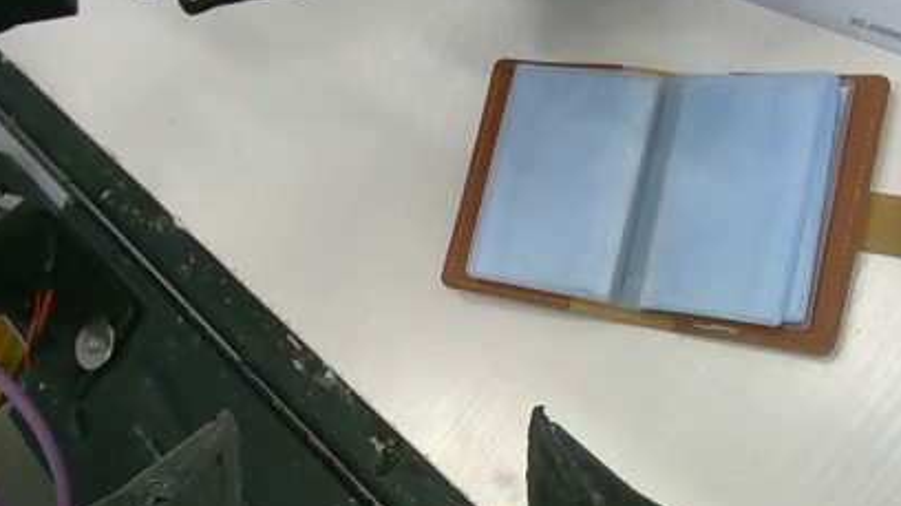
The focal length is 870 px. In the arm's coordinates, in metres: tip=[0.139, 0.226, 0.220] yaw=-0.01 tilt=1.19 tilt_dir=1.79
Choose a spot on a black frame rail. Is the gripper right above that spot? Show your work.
Black frame rail: at (367, 458)
Going straight down, the gripper lands at: (675, 503)
Error right in the picture ≈ -0.136 m
Error up in the picture ≈ 0.026 m
Picture right, in the arm's axes = (cos(yaw), sin(yaw)) = (cos(-0.01), sin(-0.01)) = (1.000, -0.010)
Picture up, in the arm's axes = (-sin(yaw), cos(yaw)) = (0.010, 1.000)
Move = error right * picture right + error up * picture up = -0.136 * (1.000, -0.010) + 0.026 * (0.010, 1.000) = (-0.136, 0.027) m
Target = tip + move = (0.139, 0.226) + (-0.136, 0.027) = (0.003, 0.253) m
Length of the move = sqrt((-0.136)^2 + 0.027^2) = 0.139 m
Lined up (within 0.02 m)? 0.139 >= 0.02, so no
